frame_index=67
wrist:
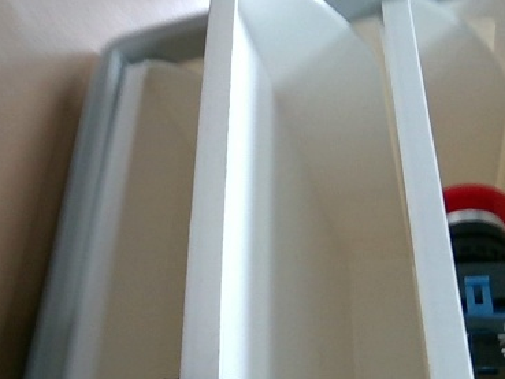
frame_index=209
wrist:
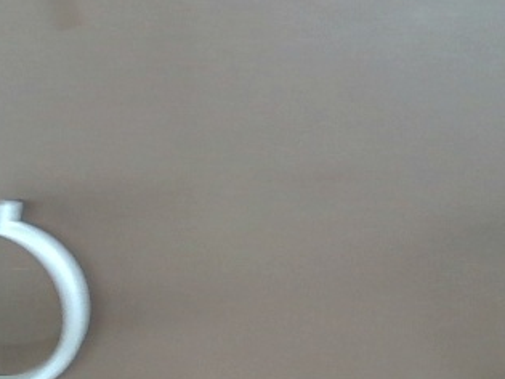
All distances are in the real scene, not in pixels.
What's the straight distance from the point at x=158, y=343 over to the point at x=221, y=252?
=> 10.2 centimetres.
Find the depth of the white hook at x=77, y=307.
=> 53.0 centimetres.
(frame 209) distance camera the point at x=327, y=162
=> 53.4 centimetres.
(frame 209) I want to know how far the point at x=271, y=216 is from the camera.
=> 53.9 centimetres.
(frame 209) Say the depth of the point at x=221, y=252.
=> 54.2 centimetres.
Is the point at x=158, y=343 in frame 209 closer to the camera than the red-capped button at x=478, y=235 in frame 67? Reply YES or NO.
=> NO.
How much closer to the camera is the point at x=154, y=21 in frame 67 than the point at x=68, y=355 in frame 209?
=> 18.3 centimetres.
